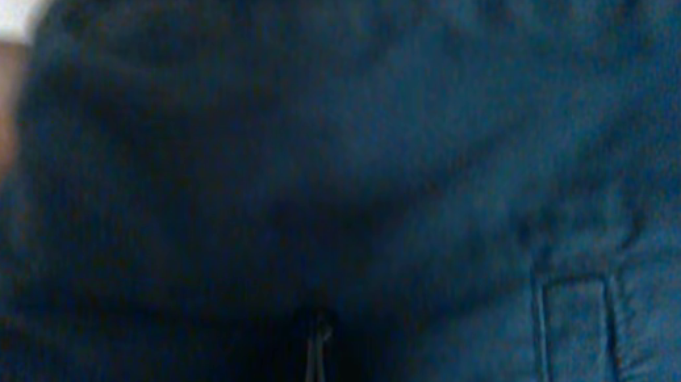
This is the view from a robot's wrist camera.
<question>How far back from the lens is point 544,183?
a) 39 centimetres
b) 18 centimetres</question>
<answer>b)</answer>
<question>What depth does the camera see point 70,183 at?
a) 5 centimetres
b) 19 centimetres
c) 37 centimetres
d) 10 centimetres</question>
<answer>b)</answer>
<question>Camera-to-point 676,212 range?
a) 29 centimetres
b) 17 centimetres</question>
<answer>b)</answer>
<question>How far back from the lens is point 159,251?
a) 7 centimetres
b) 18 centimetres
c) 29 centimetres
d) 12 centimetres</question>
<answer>b)</answer>
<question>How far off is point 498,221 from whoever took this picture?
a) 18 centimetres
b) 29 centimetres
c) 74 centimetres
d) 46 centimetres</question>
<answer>a)</answer>
